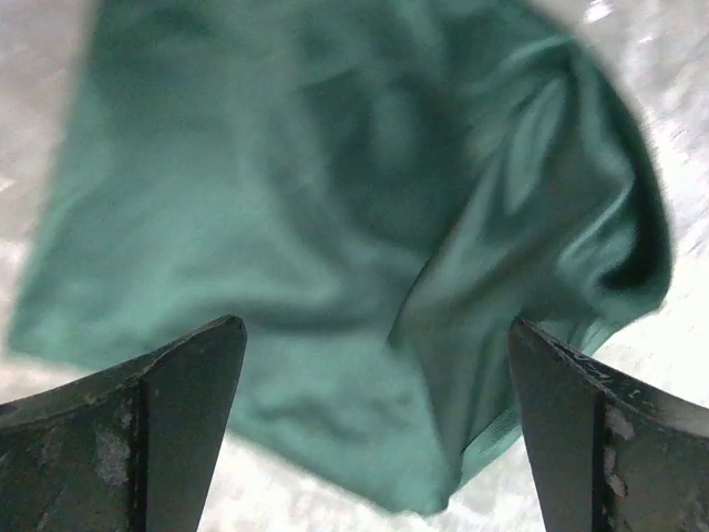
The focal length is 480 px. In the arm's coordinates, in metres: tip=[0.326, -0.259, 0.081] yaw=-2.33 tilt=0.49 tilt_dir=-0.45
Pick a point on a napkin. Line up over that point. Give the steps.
Napkin: pixel (346, 222)
Going straight down, the gripper lands at: (401, 254)
Gap right in the picture ≈ -0.024 m
Gap up in the picture ≈ 0.013 m
Picture right, in the arm's axes = (cos(yaw), sin(yaw)) = (cos(-2.33), sin(-2.33)) = (-0.688, -0.725)
Picture up, in the arm's axes = (-sin(yaw), cos(yaw)) = (0.725, -0.688)
Move = gap right × picture right + gap up × picture up = -0.024 × (-0.688, -0.725) + 0.013 × (0.725, -0.688) = (0.026, 0.008) m
Goal = tip + move = (0.326, -0.259) + (0.026, 0.008) = (0.352, -0.251) m
Length of the move = √(0.026² + 0.008²) = 0.027 m
Lined up before the move (within 0.02 m)? 0.027 ≥ 0.02, so no
